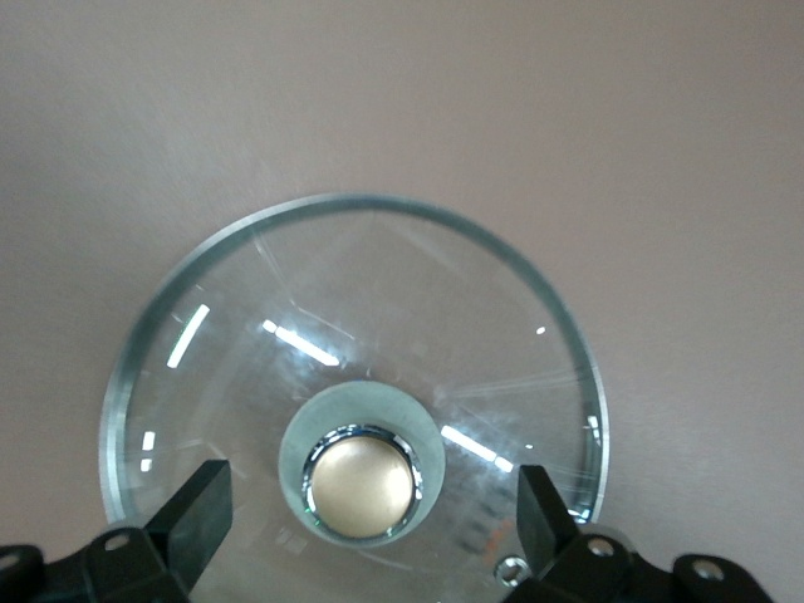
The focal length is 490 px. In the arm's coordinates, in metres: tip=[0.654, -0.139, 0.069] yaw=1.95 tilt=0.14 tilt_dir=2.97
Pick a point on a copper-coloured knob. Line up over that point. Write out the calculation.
Copper-coloured knob: at (362, 485)
Spot straight below the gripper: (374, 474)
Offset right in the picture ≈ -0.004 m
Offset up in the picture ≈ -0.004 m
Picture right, in the arm's axes = (cos(yaw), sin(yaw)) = (cos(1.95), sin(1.95)) = (-0.370, 0.929)
Picture up, in the arm's axes = (-sin(yaw), cos(yaw)) = (-0.929, -0.370)
Move = offset right × picture right + offset up × picture up = -0.004 × (-0.370, 0.929) + (-0.004) × (-0.929, -0.370) = (0.005, -0.002) m
Target = tip + move = (0.654, -0.139) + (0.005, -0.002) = (0.659, -0.141) m
Distance to move = √(0.005² + (-0.002)²) = 0.005 m
Already lined up (within 0.02 m)? 0.005 < 0.02, so yes
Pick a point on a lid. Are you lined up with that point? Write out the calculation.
Lid: at (364, 302)
Spot straight below the gripper: (374, 474)
Offset right in the picture ≈ -0.003 m
Offset up in the picture ≈ 0.068 m
Picture right, in the arm's axes = (cos(yaw), sin(yaw)) = (cos(1.95), sin(1.95)) = (-0.370, 0.929)
Picture up, in the arm's axes = (-sin(yaw), cos(yaw)) = (-0.929, -0.370)
Move = offset right × picture right + offset up × picture up = -0.003 × (-0.370, 0.929) + 0.068 × (-0.929, -0.370) = (-0.062, -0.028) m
Target = tip + move = (0.654, -0.139) + (-0.062, -0.028) = (0.592, -0.167) m
Distance to move = √((-0.062)² + (-0.028)²) = 0.068 m
Lined up (within 0.02 m)? 0.068 ≥ 0.02, so no
